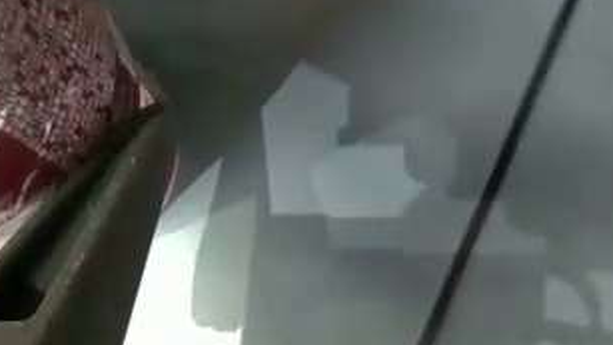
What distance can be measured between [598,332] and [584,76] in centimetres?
8.2

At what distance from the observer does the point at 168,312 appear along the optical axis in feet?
0.617

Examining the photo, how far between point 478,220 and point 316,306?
5.5 centimetres

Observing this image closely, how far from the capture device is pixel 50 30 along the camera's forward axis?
0.306ft

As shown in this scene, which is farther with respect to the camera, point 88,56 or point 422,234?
point 422,234

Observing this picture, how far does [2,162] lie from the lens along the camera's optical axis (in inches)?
3.75

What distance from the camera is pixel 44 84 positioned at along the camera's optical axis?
96 mm

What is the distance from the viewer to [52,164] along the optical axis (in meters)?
0.107

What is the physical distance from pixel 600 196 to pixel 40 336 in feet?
0.563

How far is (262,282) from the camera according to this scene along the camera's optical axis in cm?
19.0

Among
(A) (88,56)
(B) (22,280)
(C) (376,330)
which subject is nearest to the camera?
(B) (22,280)

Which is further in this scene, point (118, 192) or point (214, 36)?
point (214, 36)

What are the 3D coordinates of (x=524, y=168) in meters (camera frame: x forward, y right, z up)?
(0.197, 0.069, 0.001)

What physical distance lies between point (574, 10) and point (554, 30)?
0.037ft

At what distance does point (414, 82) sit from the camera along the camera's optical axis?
0.203 meters

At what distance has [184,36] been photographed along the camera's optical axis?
20.6 centimetres

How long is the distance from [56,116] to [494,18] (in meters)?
0.153

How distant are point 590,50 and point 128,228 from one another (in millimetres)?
168

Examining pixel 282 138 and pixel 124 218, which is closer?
pixel 124 218

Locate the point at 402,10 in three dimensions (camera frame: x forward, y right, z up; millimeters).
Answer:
(208, 32, 54)

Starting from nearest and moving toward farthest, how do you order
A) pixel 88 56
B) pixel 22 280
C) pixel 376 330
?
pixel 22 280, pixel 88 56, pixel 376 330

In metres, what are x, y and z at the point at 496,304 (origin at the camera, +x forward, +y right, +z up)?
(0.188, 0.057, -0.039)

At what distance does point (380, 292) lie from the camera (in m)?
0.189
